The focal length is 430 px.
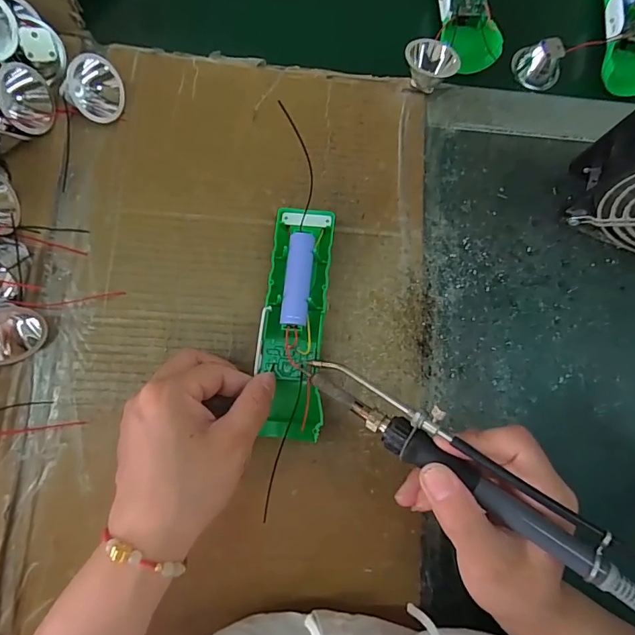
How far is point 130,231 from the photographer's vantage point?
316 millimetres

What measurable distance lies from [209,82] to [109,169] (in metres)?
0.100

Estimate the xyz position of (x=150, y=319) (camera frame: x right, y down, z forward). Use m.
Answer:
(-0.117, 0.001, 0.310)

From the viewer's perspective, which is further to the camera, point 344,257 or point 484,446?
point 344,257

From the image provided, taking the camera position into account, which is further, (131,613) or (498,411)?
(498,411)

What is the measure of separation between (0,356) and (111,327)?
0.208 ft

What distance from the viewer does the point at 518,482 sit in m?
0.215

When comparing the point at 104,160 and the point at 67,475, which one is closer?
the point at 67,475

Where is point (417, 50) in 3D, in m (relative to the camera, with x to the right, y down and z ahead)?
(0.075, -0.200, 0.318)

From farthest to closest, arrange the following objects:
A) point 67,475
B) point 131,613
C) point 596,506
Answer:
point 596,506, point 67,475, point 131,613

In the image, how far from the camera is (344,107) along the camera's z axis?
33.4 cm

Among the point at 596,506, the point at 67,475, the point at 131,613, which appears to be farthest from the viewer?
the point at 596,506

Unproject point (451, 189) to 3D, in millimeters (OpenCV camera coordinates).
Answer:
(107, -102, 341)

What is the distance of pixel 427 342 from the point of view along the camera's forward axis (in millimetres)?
327

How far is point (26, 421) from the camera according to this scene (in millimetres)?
288

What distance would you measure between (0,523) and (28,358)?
0.328ft

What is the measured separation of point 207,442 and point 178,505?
3.1 centimetres

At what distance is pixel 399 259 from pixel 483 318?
80 millimetres

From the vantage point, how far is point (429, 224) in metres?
0.337

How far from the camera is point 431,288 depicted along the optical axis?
332 millimetres

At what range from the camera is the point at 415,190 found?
334mm

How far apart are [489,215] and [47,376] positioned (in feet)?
1.121

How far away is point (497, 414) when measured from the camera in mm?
326
